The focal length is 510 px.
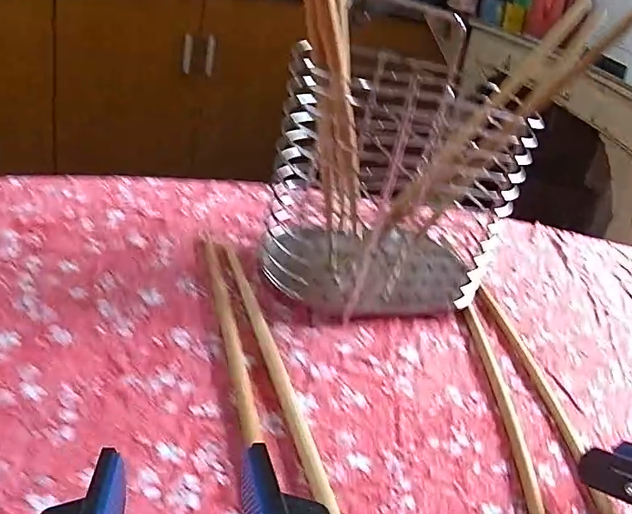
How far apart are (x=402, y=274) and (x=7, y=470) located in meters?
0.24

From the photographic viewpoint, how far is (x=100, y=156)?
1.33 meters

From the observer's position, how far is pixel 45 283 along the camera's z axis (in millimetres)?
245

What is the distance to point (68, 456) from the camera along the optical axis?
166mm

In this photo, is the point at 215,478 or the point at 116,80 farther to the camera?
the point at 116,80

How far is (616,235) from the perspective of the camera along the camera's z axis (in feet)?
3.03

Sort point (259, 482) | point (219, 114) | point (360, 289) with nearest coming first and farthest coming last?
1. point (259, 482)
2. point (360, 289)
3. point (219, 114)

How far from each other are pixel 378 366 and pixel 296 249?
0.09 meters

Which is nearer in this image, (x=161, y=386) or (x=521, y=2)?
(x=161, y=386)

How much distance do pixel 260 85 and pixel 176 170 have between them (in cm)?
34.6

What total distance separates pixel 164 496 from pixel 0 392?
0.281 feet

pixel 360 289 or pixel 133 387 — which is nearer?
pixel 133 387

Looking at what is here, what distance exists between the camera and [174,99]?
1308mm

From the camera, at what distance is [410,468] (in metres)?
0.21

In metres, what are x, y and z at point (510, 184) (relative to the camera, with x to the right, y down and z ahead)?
(0.114, -0.044, 0.284)

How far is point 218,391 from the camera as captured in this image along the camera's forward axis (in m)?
0.21

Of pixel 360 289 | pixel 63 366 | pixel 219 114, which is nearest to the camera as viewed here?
pixel 63 366

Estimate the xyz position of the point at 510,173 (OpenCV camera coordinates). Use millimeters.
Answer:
(112, -49, 277)

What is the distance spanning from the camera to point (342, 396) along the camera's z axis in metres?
0.23

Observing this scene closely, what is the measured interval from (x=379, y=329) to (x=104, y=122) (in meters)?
1.23

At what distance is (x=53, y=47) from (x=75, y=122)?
22.2cm

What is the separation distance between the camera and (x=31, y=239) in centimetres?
27.5

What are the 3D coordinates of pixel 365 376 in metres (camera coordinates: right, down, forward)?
(0.026, 0.058, 0.248)
